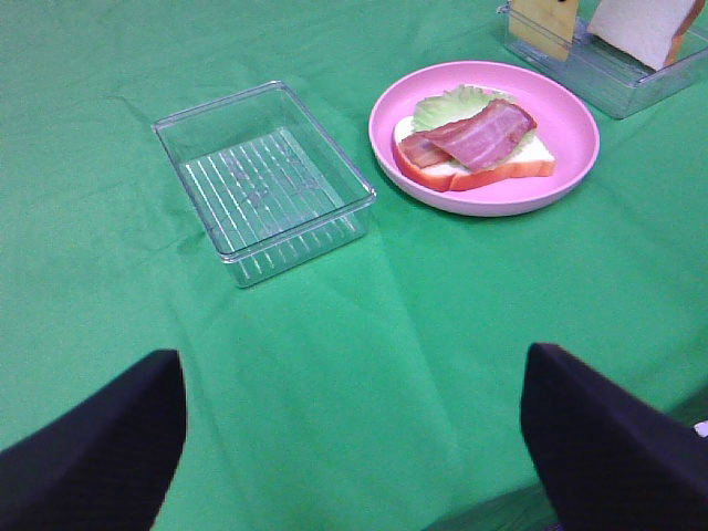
Input: which of pixel <65, 514> and pixel <141, 92> does the camera see from farther away
Tell me briefly.
Output: Pixel <141, 92> is further away.
Input: What distance is pixel <304, 443> from the camera at in m? Tell me briefly.
Output: Roughly 0.36 meters.
Input: Give me the depth of pixel <180, 93>. Answer in m. Tell me briefly.
Output: Estimated at 0.62 meters.
Input: Give the depth of pixel <195, 362> relative to the camera. Answer in m. Tell me briefly.
Output: 0.40 meters or so.
Input: In three-dimensional space, how far apart are pixel <65, 514> and pixel <180, 93> in m? Tell me briefly.
Output: I get 0.60 meters.
Input: How far off is pixel <195, 362> from pixel <304, 443> in m? Tell me briefly.
Output: ~0.10 meters
Input: How far does pixel <556, 151> sit from pixel <141, 92> in m? Tell me briefly.
Output: Roughly 0.45 meters.
Input: what depth is pixel <556, 151> at
Answer in m. Tell me briefly.
Output: About 0.52 meters from the camera.
